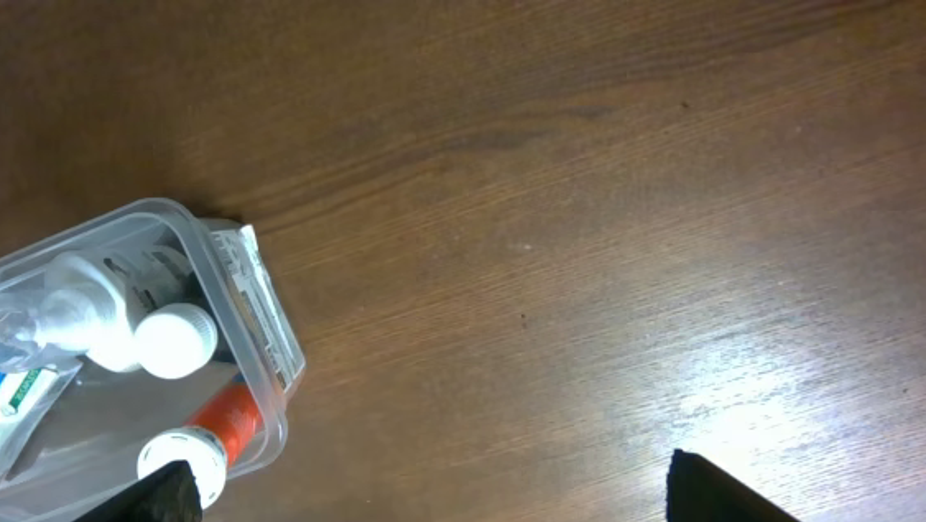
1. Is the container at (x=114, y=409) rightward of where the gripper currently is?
no
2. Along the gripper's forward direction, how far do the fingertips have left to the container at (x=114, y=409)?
21.9 cm
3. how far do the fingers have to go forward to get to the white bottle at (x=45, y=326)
11.9 cm
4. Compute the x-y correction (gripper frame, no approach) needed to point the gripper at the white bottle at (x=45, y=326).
15.1 cm to the left, 3.1 cm down
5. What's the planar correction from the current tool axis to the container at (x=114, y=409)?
20.1 cm to the left, 14.7 cm down
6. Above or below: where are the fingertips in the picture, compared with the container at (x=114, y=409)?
below
